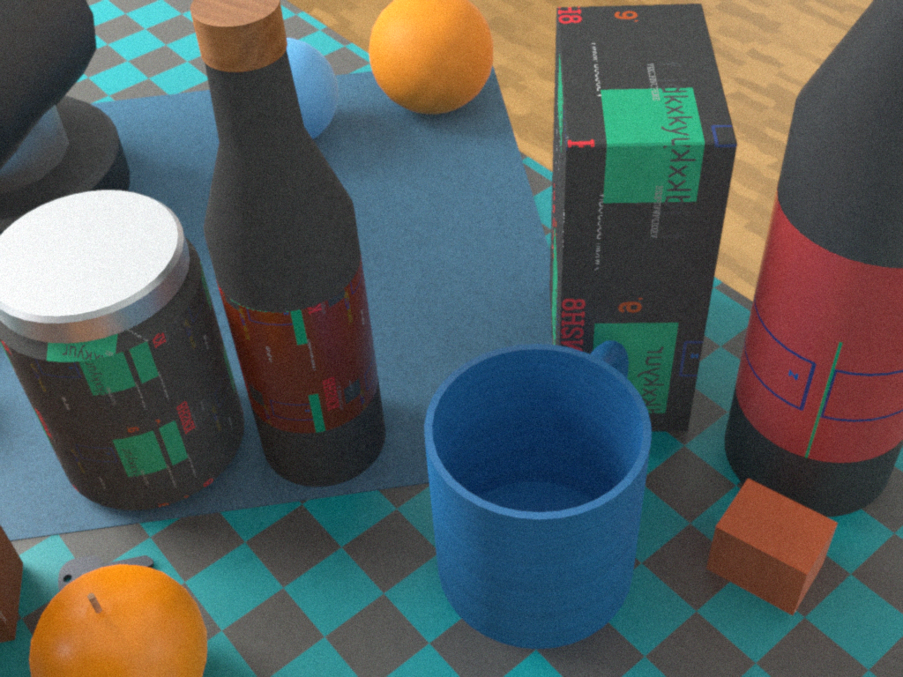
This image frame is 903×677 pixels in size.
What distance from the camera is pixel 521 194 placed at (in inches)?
25.79

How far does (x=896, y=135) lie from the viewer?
350mm

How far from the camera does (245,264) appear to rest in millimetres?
412

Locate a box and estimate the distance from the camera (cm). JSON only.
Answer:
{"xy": [638, 192], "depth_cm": 41.9}

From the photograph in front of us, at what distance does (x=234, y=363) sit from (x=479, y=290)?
0.138 metres

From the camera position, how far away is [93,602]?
395mm

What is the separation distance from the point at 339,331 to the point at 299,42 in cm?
28.9

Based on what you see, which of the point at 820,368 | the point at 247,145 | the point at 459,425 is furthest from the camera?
the point at 459,425

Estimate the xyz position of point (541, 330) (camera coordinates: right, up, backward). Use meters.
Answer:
(0.048, 0.004, -0.575)

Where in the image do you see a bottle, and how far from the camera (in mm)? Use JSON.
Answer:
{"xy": [286, 256], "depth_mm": 410}

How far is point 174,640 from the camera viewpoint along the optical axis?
0.404m

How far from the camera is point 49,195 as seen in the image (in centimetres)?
61.9

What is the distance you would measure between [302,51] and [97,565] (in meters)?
0.335

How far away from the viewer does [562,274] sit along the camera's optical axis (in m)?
0.451

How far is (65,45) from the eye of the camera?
1.993 ft

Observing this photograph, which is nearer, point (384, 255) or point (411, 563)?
point (411, 563)

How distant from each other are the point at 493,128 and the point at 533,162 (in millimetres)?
44

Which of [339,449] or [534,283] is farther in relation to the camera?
[534,283]

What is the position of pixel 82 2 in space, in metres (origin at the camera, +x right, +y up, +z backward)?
(-0.211, 0.192, -0.621)
